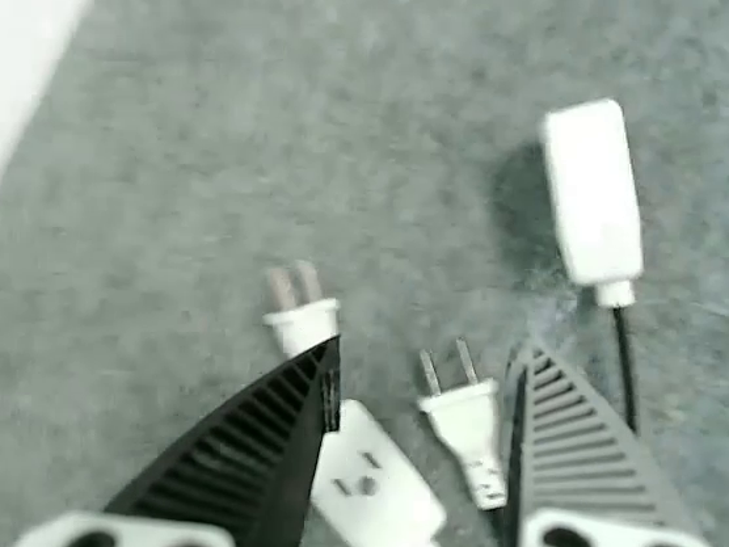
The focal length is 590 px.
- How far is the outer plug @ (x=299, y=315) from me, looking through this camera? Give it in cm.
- 20.5 cm
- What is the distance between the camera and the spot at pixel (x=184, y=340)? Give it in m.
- 0.234 m
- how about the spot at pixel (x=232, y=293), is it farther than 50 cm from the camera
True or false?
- false
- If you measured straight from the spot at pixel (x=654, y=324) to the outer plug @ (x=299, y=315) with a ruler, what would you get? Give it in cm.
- 11.3 cm
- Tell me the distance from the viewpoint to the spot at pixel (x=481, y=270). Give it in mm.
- 195 mm
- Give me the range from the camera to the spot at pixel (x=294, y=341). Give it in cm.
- 20.7 cm
